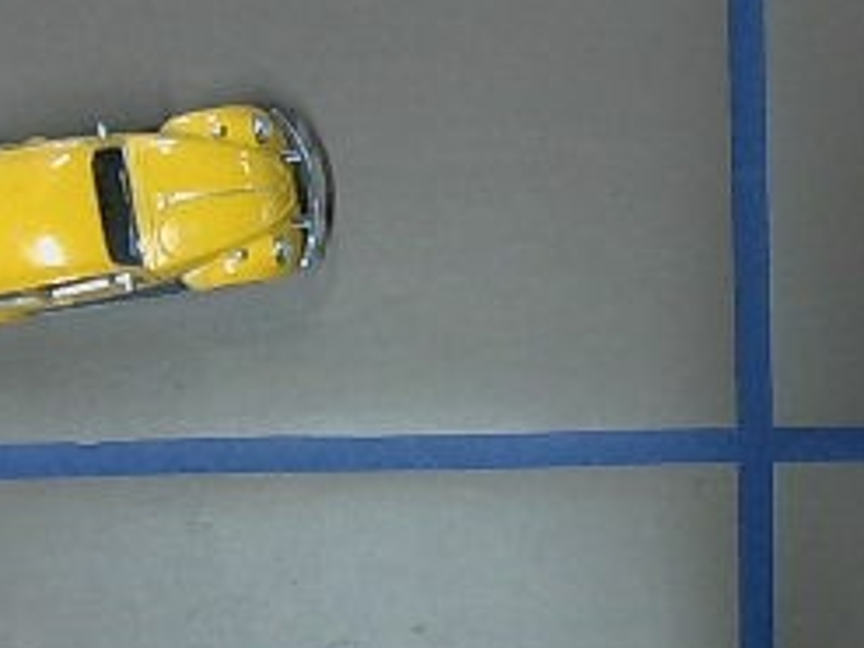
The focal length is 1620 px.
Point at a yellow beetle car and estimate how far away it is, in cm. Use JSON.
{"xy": [215, 197], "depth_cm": 42.8}
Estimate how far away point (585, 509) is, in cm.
46.1
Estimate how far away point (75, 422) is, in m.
0.46
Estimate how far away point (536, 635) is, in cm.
46.4
